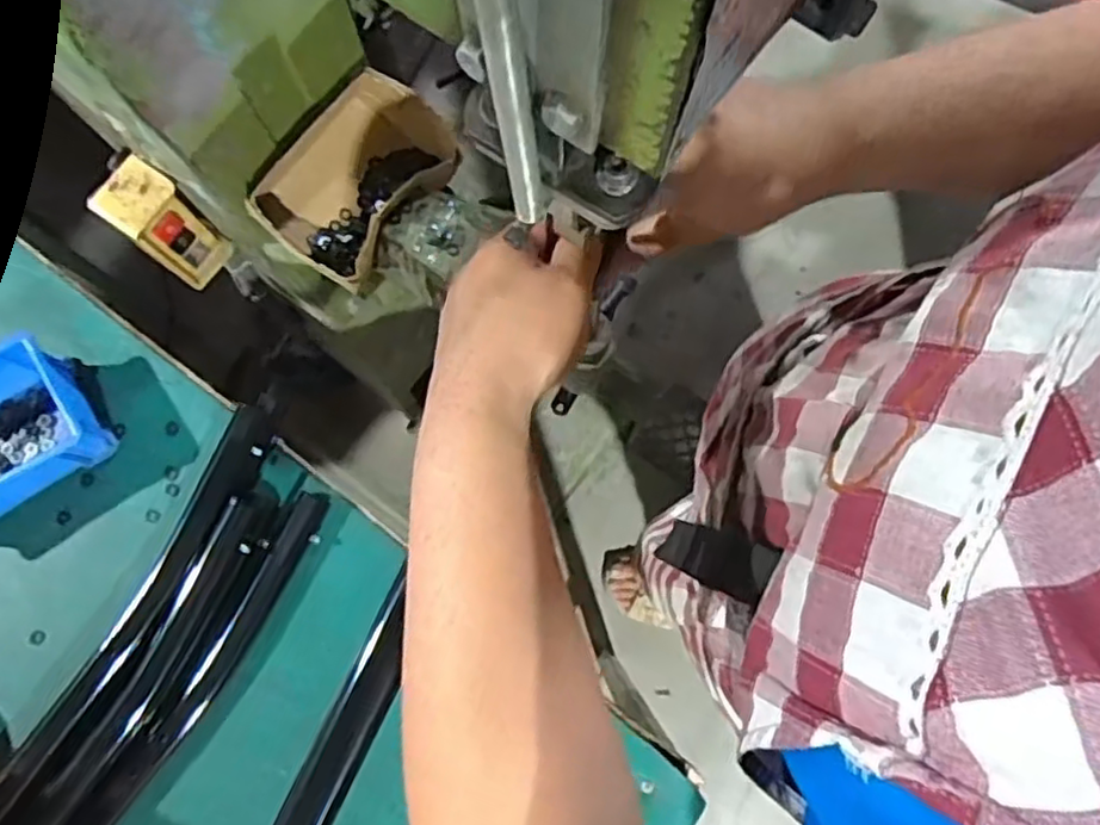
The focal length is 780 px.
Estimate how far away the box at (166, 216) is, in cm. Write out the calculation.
Endpoints: (106, 178), (224, 268)
Physical size ≈ 11.5 cm
Size in the image = sqrt((224 - 106)^2 + (268 - 178)^2) = 148 px
Distance from the camera = focal length * physical size / size in the image = 780 * 11.5 / 148 = 60.6 cm
